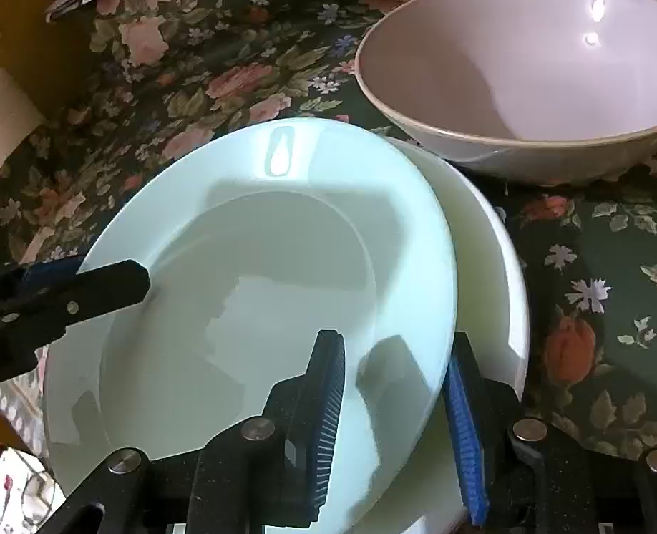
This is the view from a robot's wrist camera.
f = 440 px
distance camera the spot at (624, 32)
That's 161 millimetres.
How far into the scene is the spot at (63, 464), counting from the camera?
145 millimetres from the camera.
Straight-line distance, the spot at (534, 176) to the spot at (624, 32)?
Best guess: 117 millimetres.
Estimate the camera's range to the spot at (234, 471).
Roughly 71 millimetres.
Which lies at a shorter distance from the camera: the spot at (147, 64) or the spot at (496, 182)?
Looks like the spot at (496, 182).
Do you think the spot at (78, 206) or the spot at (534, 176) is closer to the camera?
The spot at (534, 176), it seems.
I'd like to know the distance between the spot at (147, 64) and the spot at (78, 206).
Around 159 millimetres.
